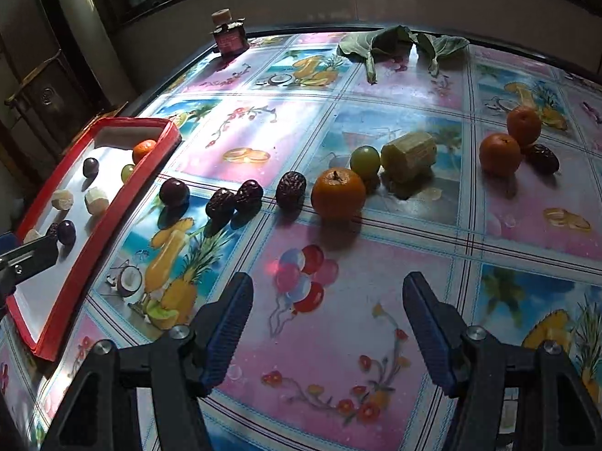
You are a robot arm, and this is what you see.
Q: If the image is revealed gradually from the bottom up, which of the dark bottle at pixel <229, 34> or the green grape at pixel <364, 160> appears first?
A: The green grape
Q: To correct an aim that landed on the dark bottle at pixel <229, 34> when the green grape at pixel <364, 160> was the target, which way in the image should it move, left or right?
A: Right
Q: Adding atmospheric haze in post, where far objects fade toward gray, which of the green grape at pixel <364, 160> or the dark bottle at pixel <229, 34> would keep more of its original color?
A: The green grape
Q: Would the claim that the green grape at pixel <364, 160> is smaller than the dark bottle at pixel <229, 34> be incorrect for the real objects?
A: No
